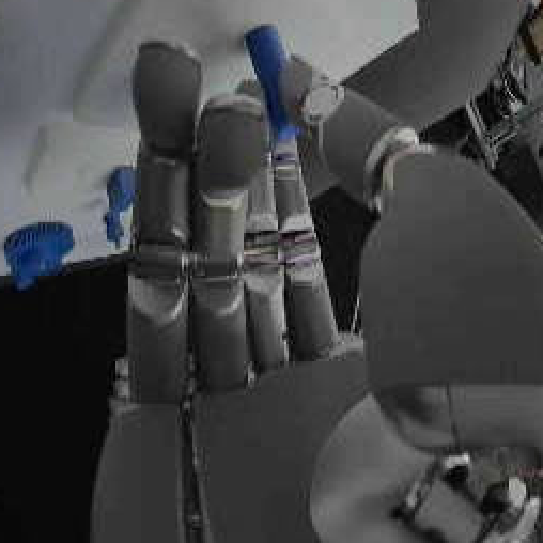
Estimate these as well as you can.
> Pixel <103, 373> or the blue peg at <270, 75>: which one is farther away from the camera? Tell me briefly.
For pixel <103, 373> versus the blue peg at <270, 75>, the deeper object is pixel <103, 373>.
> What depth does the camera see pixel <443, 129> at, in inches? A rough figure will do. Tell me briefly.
The camera sees pixel <443, 129> at a depth of 39 inches.
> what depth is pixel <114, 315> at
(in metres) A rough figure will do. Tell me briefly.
The camera sees pixel <114, 315> at a depth of 0.77 metres.
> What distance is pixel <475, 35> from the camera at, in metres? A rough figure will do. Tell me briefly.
The range from the camera to pixel <475, 35> is 0.19 metres.
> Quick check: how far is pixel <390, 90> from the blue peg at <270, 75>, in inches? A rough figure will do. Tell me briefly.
The actual distance between pixel <390, 90> and the blue peg at <270, 75> is close to 8 inches.
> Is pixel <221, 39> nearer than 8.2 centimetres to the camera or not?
no
